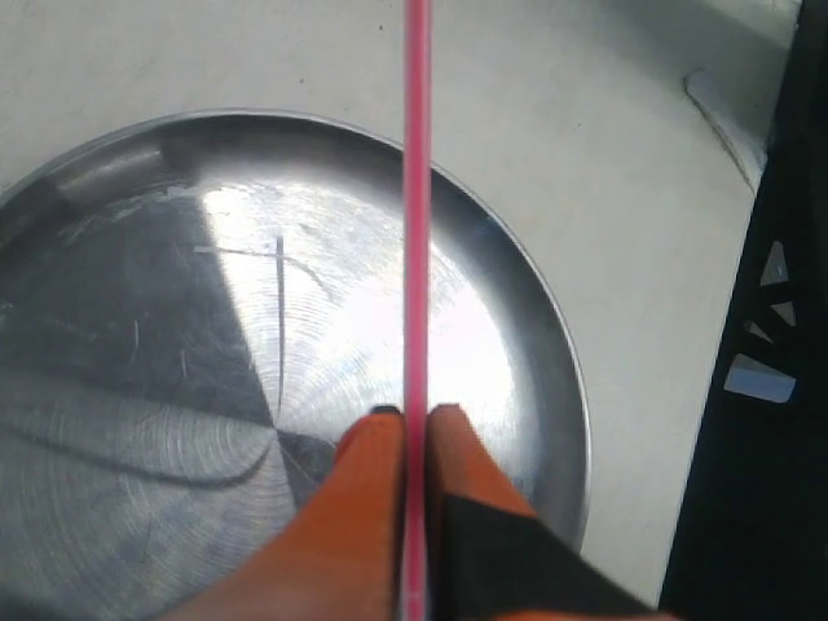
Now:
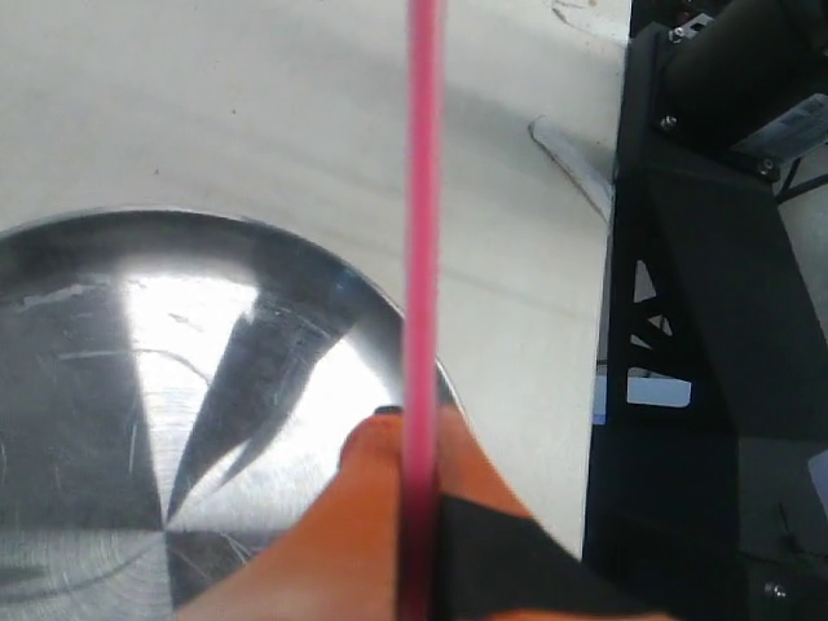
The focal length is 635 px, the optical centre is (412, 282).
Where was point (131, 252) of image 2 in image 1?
[271, 156]
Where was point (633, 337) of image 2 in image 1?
[751, 323]
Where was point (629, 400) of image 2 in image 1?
[726, 387]
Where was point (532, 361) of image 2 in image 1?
[653, 327]
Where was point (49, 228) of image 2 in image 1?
[200, 120]
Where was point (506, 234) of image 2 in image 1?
[643, 191]
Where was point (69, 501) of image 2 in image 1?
[192, 386]
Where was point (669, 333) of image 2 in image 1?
[792, 323]
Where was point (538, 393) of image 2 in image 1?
[655, 361]
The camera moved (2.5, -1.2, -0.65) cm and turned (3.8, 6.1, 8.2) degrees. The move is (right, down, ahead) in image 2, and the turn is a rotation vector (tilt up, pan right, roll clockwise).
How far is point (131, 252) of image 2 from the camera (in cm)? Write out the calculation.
In image 1: (271, 156)
Lens distortion: small
Corrected for the turn = (271, 156) rotated by (-3.8, -6.1, -8.2) degrees = (186, 223)
Shift in x = 186 - 131 = 55 px
Pixels from centre = 186 - 412 = -226 px
Depth = (focal length × move right - pixels from centre × move ahead) / shift = (635 × 2.5 - (-226) × (-0.65)) / 55 = (1587.5 - 146.9) / 55 = 1440.6 / 55 = 26.2 cm
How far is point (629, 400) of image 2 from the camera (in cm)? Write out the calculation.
In image 1: (726, 387)
Lens distortion: small
Corrected for the turn = (726, 387) rotated by (-3.8, -6.1, -8.2) degrees = (663, 385)
Shift in x = 663 - 629 = 34 px
Pixels from centre = 663 - 412 = 251 px
Depth = (focal length × move right - pixels from centre × move ahead) / shift = (635 × 2.5 - 251 × (-0.65)) / 34 = (1587.5 - (-163.15)) / 34 = 1750.65 / 34 = 51.5 cm
